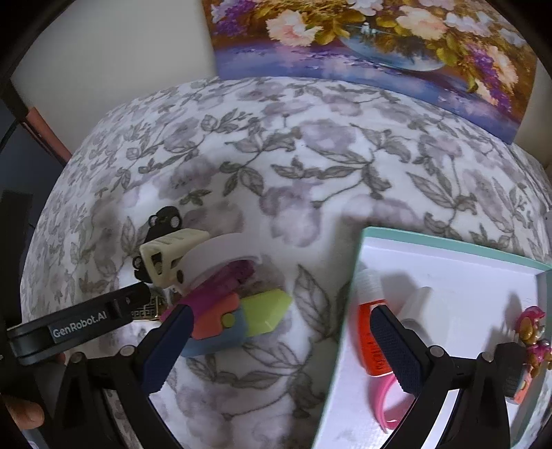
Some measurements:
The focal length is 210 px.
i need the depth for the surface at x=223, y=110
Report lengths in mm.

262 mm

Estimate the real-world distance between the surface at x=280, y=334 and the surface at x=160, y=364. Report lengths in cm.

9.7 cm

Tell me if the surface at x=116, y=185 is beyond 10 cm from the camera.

yes

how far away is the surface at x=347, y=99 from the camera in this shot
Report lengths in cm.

23.6 cm

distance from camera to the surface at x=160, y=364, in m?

0.066 m

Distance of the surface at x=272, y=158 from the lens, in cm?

20.8 cm

